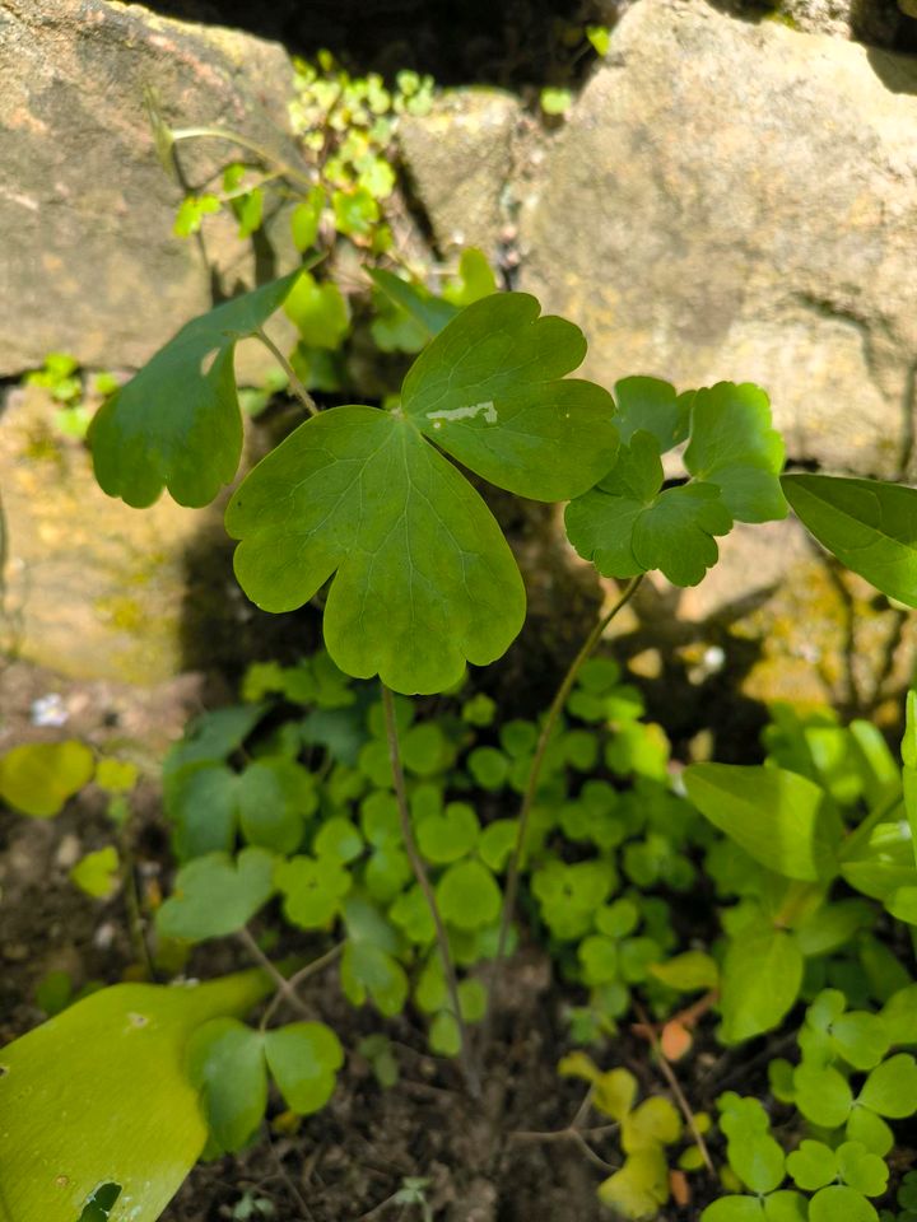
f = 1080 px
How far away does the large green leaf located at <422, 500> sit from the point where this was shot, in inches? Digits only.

8.7

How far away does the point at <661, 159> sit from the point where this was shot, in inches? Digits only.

12.3

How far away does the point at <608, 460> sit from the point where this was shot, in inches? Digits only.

8.7

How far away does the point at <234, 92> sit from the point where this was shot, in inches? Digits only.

12.6

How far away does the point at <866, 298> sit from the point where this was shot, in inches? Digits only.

12.4

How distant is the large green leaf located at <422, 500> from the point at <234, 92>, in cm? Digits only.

17.3

